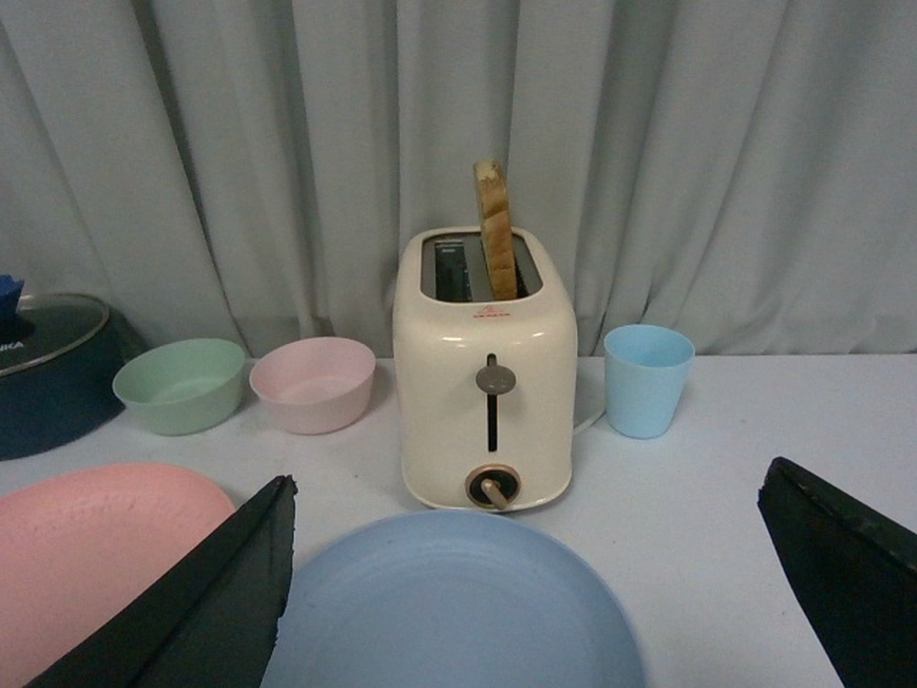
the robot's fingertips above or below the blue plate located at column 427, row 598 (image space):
above
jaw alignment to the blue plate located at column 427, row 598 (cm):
left: 3, then down: 25
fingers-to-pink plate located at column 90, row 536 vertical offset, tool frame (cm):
down: 26
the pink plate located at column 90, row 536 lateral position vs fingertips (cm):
left: 28
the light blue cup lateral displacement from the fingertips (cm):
right: 17
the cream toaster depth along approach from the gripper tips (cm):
23
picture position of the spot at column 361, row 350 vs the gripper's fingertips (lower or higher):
higher
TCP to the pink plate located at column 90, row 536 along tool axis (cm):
21
